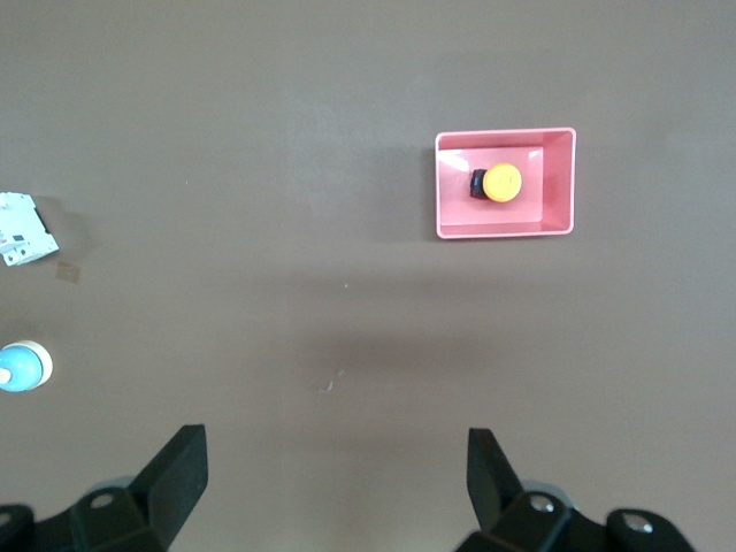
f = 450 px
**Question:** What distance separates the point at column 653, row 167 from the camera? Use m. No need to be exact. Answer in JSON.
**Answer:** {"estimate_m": 0.52}

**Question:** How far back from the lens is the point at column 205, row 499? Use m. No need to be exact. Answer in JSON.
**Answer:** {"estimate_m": 0.61}

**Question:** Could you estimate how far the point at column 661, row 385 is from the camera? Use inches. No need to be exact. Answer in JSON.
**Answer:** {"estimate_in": 22}

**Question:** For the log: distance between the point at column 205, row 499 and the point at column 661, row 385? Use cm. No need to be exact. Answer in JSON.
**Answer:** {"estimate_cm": 62}

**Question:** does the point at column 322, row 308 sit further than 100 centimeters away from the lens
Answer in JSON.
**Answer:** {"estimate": false}

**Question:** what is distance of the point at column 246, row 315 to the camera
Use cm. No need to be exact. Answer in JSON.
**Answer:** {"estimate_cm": 56}

